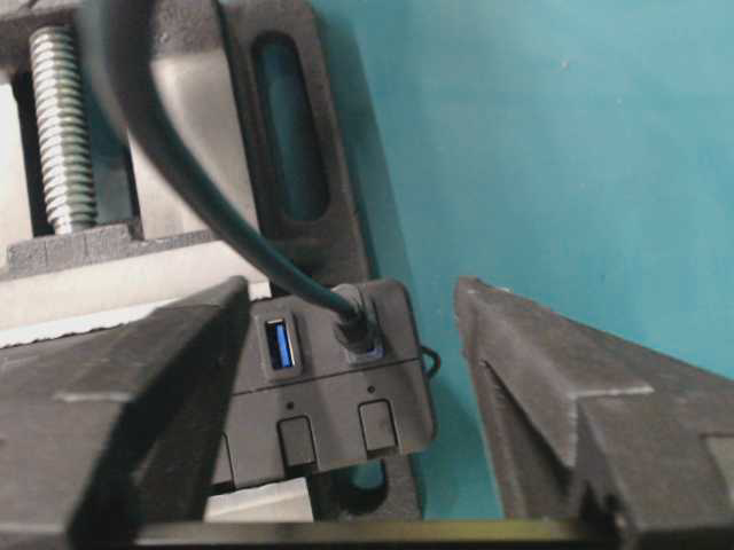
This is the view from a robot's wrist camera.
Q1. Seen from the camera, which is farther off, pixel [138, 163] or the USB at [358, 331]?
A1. pixel [138, 163]

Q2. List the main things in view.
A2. gripper jaws, USB hub, cable, metal vise, teal surface

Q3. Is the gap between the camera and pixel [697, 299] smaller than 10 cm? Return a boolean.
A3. False

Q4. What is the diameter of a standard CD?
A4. 120 mm

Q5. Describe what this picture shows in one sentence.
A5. Two dark gripper jaws are held over a grey USB hub with a cable plugged into it, clamped in a metal vise on a teal surface.

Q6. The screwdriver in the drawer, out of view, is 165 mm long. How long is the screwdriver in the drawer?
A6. The screwdriver in the drawer is 165 mm long.

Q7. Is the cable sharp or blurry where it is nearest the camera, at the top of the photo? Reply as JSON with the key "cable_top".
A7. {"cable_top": "blurry"}

